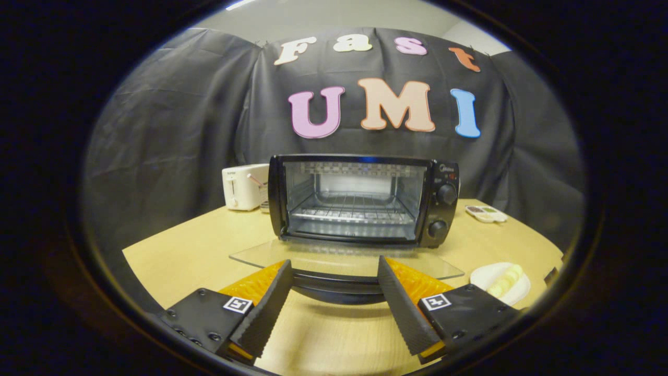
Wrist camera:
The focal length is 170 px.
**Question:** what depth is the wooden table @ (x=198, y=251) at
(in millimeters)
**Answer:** 264

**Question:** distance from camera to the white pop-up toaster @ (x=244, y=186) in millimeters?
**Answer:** 484

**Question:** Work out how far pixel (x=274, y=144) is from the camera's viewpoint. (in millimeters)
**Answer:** 811

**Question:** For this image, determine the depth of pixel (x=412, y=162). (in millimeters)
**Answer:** 254

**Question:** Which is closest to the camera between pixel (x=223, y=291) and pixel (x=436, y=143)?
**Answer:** pixel (x=223, y=291)

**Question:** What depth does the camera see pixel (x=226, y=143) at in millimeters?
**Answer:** 754

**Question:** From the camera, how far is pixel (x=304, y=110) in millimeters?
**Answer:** 733

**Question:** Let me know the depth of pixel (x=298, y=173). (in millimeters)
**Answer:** 330

